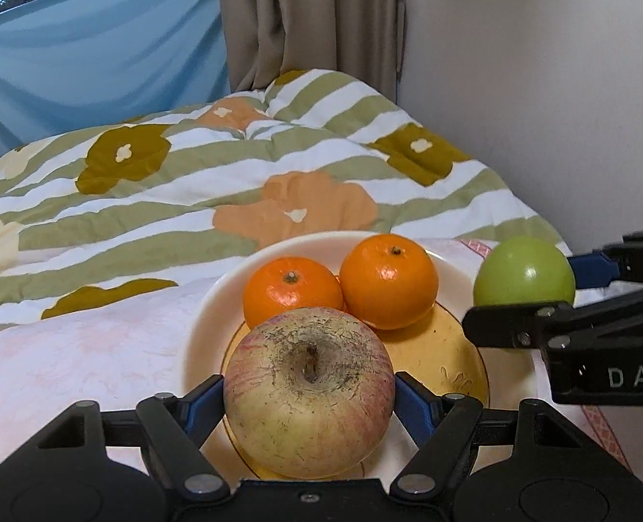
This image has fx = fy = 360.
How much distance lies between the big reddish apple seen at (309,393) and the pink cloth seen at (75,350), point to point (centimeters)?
19.8 centimeters

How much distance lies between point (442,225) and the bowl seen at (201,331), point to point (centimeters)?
49.1 centimeters

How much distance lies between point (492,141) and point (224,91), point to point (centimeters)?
98.0 centimeters

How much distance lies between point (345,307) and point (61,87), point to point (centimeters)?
140.3 centimeters

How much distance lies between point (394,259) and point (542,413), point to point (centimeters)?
13.5 centimeters

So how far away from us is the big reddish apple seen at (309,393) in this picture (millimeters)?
119 millimeters

